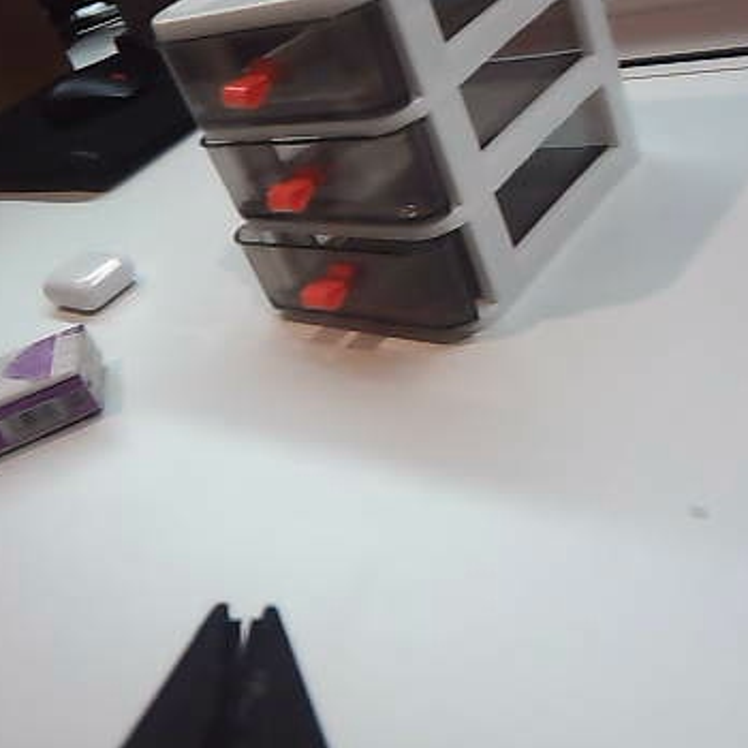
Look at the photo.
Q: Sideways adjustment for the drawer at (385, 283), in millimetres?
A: 23 millimetres right
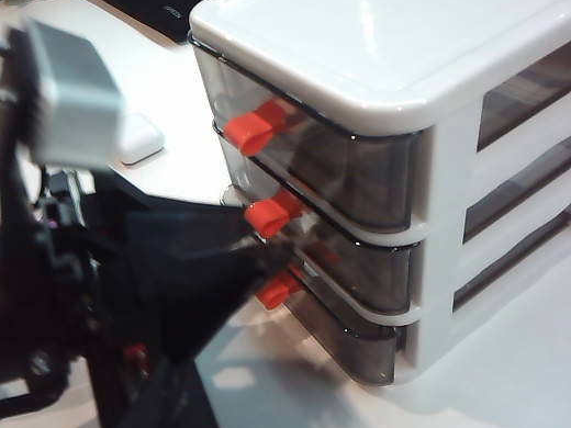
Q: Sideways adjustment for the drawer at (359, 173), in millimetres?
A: 52 millimetres right
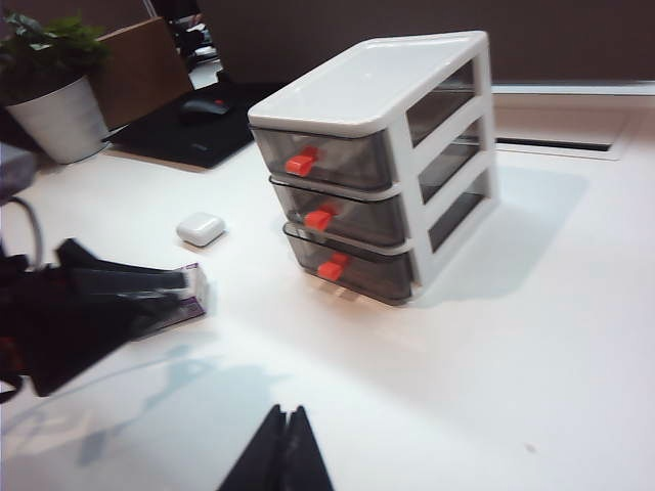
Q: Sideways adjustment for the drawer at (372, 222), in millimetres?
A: 32 millimetres right
